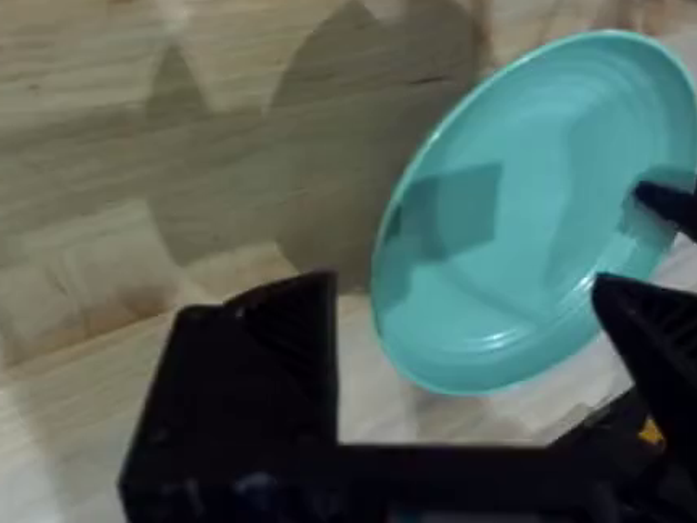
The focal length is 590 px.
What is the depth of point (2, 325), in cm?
25.5
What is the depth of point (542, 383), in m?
0.539
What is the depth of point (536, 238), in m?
0.294
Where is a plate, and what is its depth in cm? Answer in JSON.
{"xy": [533, 217], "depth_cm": 28.7}
